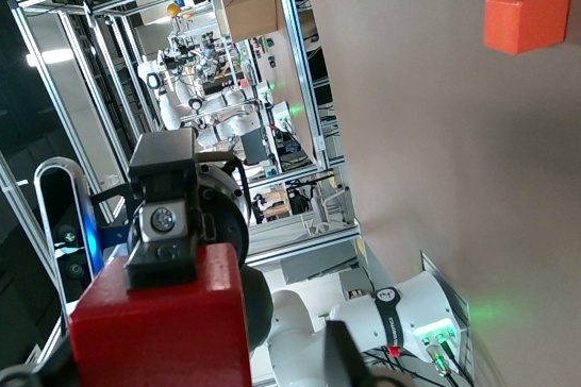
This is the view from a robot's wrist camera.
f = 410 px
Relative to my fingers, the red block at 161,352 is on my left.
